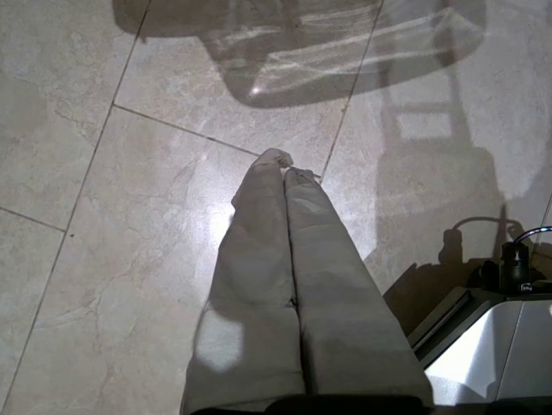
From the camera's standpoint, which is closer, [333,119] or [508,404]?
[508,404]

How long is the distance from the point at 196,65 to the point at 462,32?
0.403m

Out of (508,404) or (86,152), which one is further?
(86,152)

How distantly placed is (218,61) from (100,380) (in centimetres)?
50.2

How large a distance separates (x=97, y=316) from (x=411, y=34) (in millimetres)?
628

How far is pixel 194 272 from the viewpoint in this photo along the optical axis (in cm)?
65.2

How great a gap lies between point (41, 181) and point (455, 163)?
0.616 metres

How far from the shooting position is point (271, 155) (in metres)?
0.665

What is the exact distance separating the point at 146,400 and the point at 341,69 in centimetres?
56.7

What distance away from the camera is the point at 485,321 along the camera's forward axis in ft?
1.401

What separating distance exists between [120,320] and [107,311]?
0.022m

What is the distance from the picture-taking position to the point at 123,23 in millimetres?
649

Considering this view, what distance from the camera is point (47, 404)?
63.0cm

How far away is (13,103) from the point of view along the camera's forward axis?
63.3cm

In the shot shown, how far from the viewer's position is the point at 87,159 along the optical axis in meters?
0.641

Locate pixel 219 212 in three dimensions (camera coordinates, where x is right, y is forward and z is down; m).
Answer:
(-0.086, 0.656, 0.006)

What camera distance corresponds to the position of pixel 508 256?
18.41 inches

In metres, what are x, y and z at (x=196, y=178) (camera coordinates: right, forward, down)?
(-0.121, 0.654, -0.044)

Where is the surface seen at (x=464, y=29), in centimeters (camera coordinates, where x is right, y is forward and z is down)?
(28.1, 69.1, -26.8)

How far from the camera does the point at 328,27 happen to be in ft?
2.214
